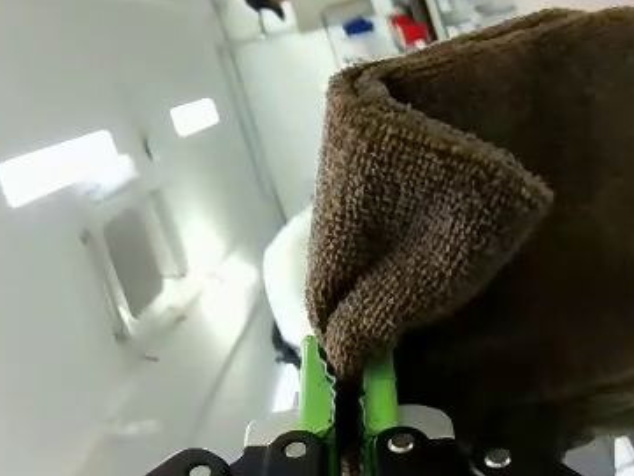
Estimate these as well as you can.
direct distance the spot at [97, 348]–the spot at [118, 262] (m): 0.51
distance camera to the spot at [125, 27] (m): 3.79
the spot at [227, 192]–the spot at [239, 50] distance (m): 1.30
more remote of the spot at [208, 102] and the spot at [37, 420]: spot at [208, 102]
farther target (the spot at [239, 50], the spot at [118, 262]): spot at [239, 50]
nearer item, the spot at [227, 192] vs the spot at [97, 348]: spot at [97, 348]
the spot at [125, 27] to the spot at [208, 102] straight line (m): 1.31
